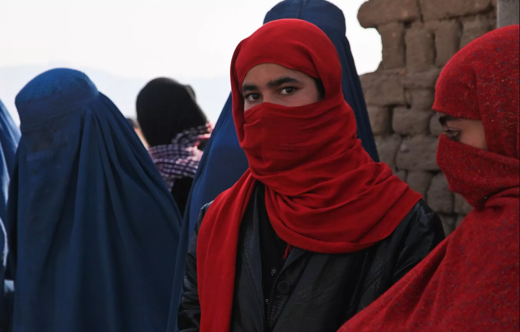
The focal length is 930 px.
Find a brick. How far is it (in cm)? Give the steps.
Pixel: (393, 45)
Opposite edges: (391, 23), (393, 68)
Apparent size = √((393 − 391)² + (68 − 23)²) = 45 px
True size ≈ 19.0 cm
Distance from the camera = focal length × true size / apparent size = 930 × 19.0 / 45 = 392.7 cm
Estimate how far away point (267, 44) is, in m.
2.709
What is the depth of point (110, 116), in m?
3.451
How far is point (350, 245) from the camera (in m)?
2.561
